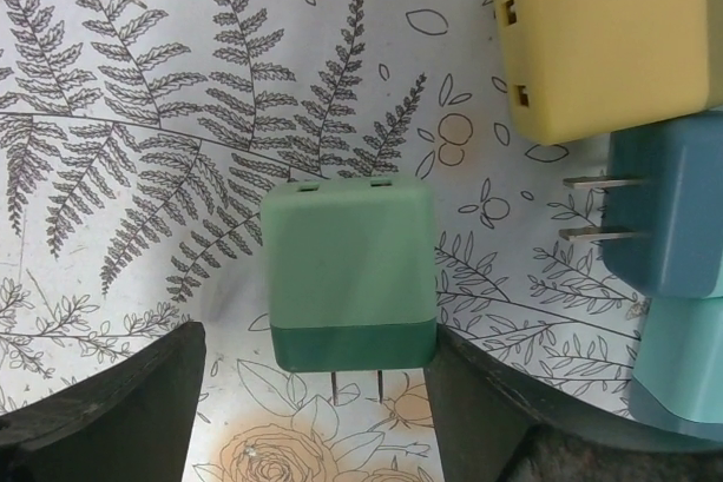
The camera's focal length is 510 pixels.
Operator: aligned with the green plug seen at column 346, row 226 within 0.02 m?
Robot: no
